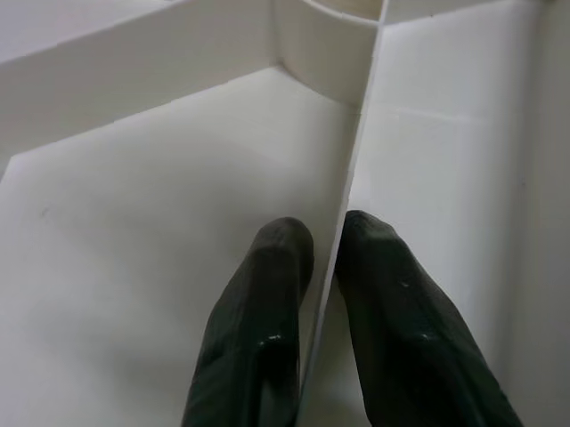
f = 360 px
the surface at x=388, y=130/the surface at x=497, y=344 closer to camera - The surface at x=497, y=344
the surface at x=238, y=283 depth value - 6.9 centimeters
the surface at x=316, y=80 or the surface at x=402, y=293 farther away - The surface at x=316, y=80
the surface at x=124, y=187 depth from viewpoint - 12.9 centimeters
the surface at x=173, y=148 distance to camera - 13.2 centimeters
